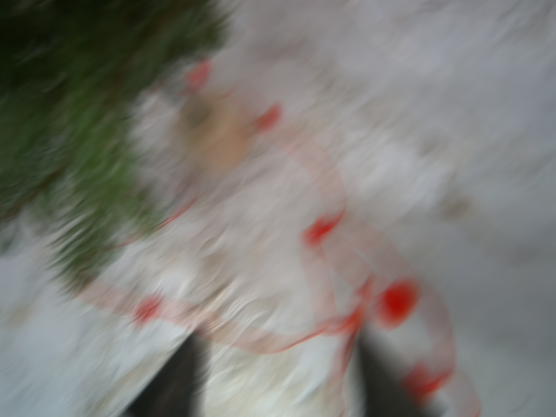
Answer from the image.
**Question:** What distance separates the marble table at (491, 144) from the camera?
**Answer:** 21.3cm

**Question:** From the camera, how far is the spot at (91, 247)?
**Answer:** 13.8cm

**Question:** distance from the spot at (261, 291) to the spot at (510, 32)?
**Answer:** 35.4cm

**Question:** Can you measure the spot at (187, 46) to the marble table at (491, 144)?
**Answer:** 26.1cm

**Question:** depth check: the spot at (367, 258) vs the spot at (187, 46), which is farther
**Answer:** the spot at (367, 258)

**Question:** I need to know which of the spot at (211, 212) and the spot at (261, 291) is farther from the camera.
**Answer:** the spot at (211, 212)

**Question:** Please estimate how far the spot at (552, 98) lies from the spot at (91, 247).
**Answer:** 38.4cm

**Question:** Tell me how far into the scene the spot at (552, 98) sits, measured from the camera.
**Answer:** 21.1cm

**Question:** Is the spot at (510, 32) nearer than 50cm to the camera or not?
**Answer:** yep

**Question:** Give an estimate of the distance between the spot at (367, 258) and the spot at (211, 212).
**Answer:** 17.2cm

